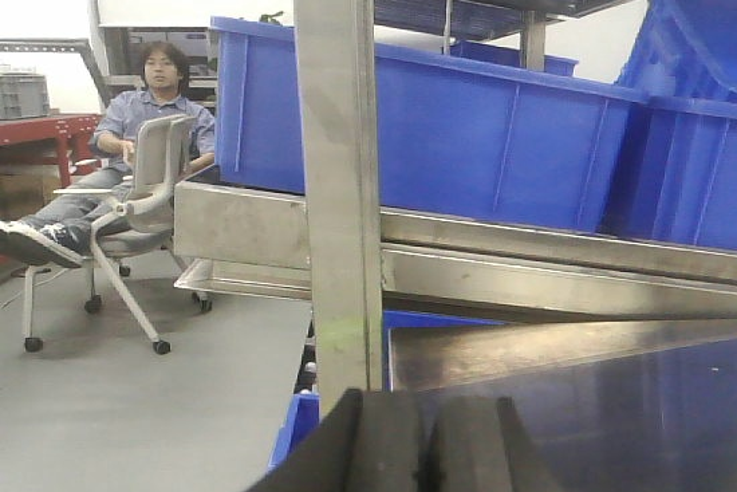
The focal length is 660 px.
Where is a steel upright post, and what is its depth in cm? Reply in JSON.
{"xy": [335, 191], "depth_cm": 56.5}
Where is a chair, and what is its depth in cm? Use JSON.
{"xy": [161, 153], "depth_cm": 234.9}
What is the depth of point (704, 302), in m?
0.641
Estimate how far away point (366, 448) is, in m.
0.096
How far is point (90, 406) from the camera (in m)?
2.089
